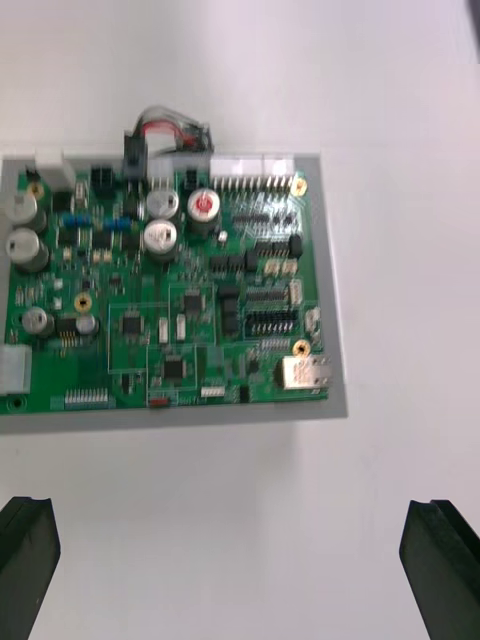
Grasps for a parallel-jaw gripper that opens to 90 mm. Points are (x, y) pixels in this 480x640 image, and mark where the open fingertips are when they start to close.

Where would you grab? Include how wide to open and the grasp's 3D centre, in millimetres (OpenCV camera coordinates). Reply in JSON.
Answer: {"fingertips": [[299, 337], [304, 411]], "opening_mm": 39, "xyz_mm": [36, 28, 211]}

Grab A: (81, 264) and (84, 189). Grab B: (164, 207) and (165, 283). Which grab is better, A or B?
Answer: B

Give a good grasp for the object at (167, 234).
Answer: [[124, 241], [201, 248]]

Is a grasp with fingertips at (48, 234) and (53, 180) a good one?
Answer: No

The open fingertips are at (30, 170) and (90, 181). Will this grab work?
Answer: Yes

